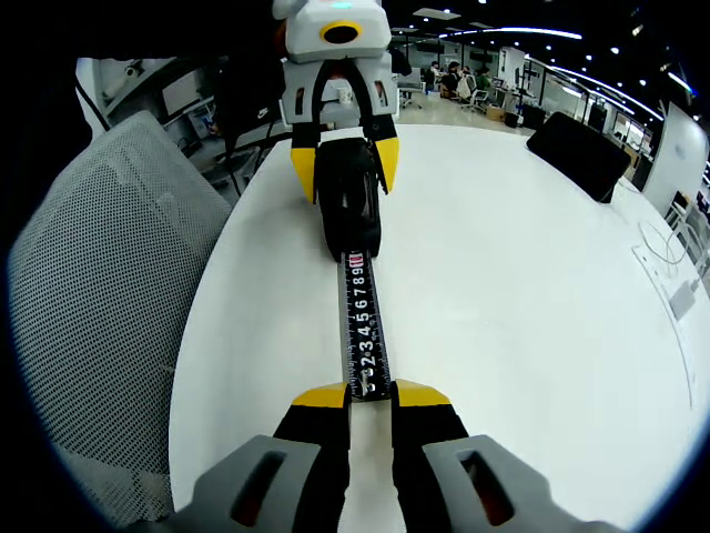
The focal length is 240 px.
In this image, the depth of the case near 350,194 is roughly sixteen centimetres.
The case near 350,194 and the blade near 365,322 are nine centimetres apart.
The range offset of the spot at pixel 523,112 beyond the blade near 365,322 is two hundred sixty-five centimetres.
The spot at pixel 372,243 lies at roughly eighteen centimetres from the camera.
Between the spot at pixel 457,317 and the spot at pixel 488,116, the lens is nearest to the spot at pixel 457,317.
Between the spot at pixel 245,369 and the spot at pixel 212,179, the one that lies farther from the camera is the spot at pixel 212,179.
A string stretched from the spot at pixel 372,243 to the spot at pixel 212,179 would measure one hundred forty-six centimetres.
